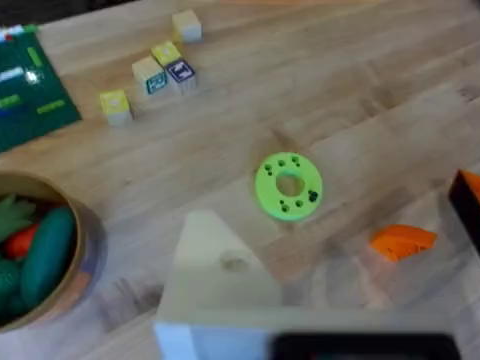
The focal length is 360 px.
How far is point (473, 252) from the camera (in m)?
0.52
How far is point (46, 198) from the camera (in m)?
0.37
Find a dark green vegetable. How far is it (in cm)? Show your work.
Location: (45, 263)
Edges: (31, 306), (64, 207)
Size in pixels = √((64 − 31)² + (306 − 207)²) = 104 px
Physical size ≈ 9.0 cm
Distance = focal length × physical size ÷ size in pixels = 360 × 9.0 ÷ 104 = 31.2 cm
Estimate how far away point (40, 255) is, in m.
0.33
